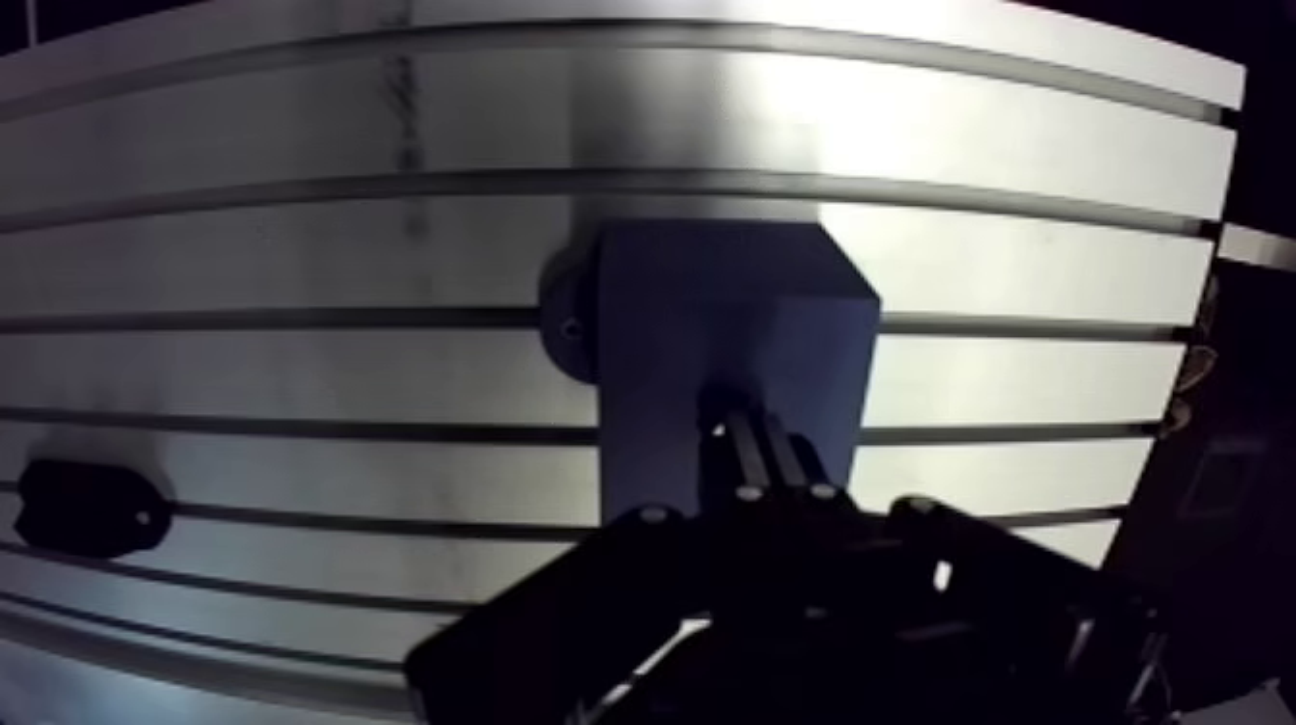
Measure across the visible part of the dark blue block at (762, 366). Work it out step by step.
True span ≈ 7.3 cm
Endpoints: (598, 371), (868, 364)
Span in pixels = √((868 - 598)² + (371 - 364)²) = 270 px
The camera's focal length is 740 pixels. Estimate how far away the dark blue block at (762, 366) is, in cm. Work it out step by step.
Distance from the camera = focal length · true span / span in pixels = 740 · 7.3 / 270 = 20.0 cm
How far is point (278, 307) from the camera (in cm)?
26.2
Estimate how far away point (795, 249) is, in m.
0.220
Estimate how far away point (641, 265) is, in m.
0.206
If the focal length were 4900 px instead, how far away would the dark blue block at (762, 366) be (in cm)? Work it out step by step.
Distance from the camera = focal length · true span / span in pixels = 4900 · 7.3 / 270 = 132.5 cm
